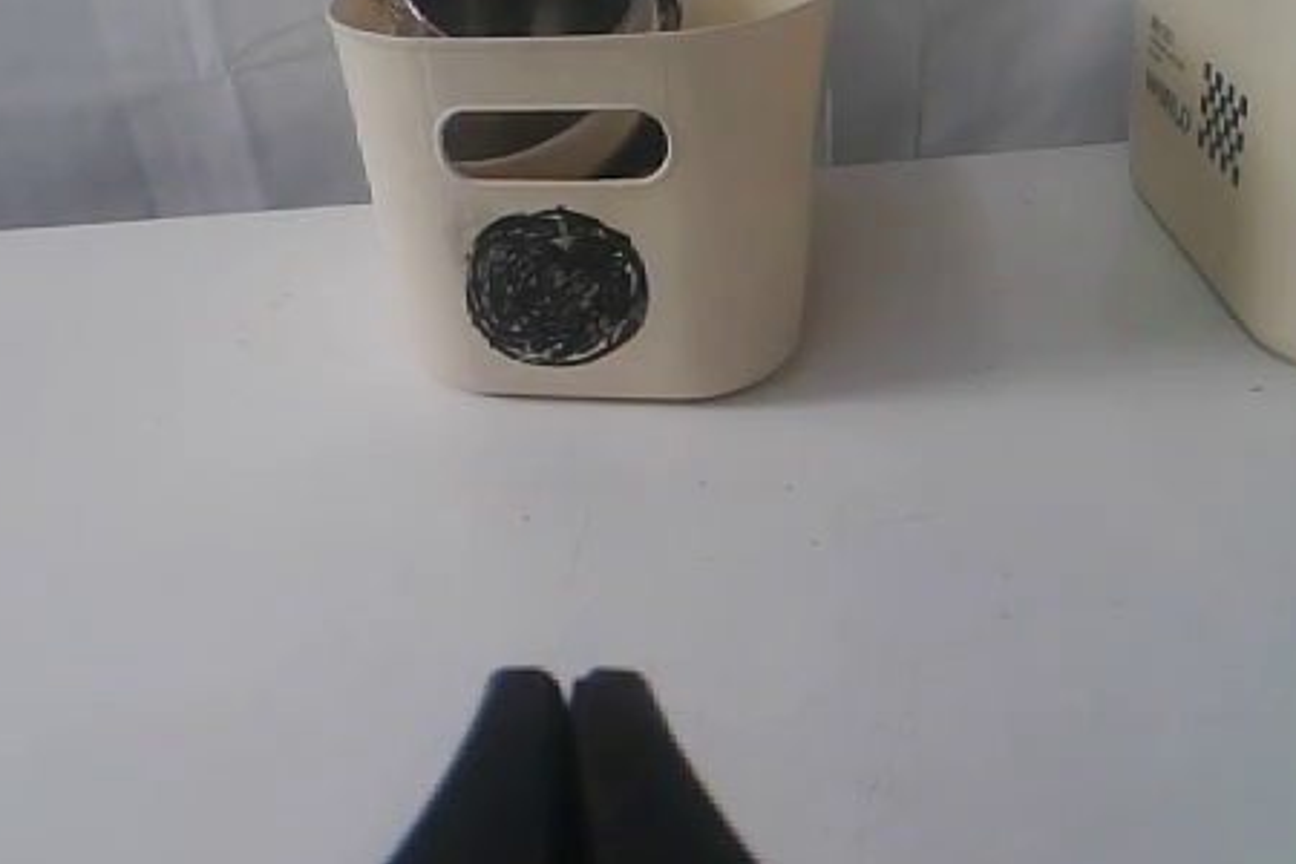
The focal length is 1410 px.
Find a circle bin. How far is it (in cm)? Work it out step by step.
Pixel: (652, 286)
Edge pixels: (358, 127), (813, 139)
Apparent span = sqrt((813 - 358)^2 + (139 - 127)^2) = 455 px
True span ≈ 15.6 cm
Depth = focal length * true span / apparent span = 1410 * 15.6 / 455 = 48.3 cm
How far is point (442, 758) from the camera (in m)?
0.38
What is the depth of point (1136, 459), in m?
0.47
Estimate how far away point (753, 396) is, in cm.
52.6
